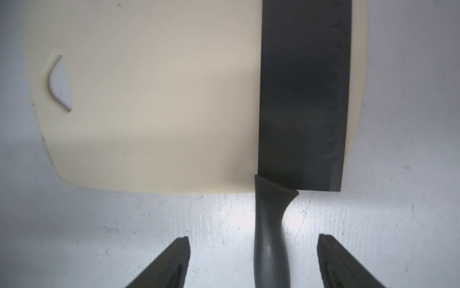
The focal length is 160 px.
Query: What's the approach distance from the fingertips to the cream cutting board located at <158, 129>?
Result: 0.073 meters ahead.
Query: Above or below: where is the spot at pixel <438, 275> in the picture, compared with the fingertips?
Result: In the picture, the spot at pixel <438, 275> is below the fingertips.
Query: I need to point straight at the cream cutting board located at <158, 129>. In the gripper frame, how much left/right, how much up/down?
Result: Go 0.071 meters to the left and 0.036 meters up.
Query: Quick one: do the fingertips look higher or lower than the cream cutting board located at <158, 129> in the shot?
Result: In the shot, the fingertips appear lower than the cream cutting board located at <158, 129>.
